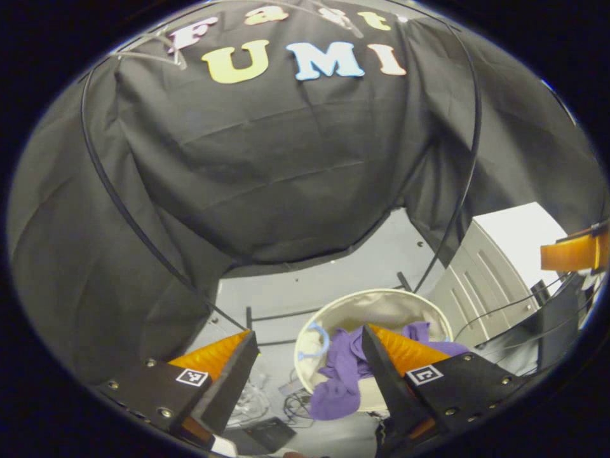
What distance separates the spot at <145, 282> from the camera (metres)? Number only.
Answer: 0.604
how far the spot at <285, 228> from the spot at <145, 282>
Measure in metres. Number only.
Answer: 0.748
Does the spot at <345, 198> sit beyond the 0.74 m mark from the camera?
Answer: Yes.
